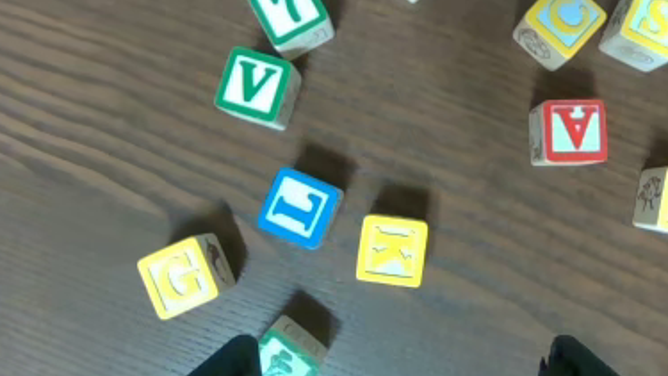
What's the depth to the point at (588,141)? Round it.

10 inches

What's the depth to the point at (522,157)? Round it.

11 inches

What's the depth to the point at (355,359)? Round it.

12 inches

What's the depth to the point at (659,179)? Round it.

10 inches

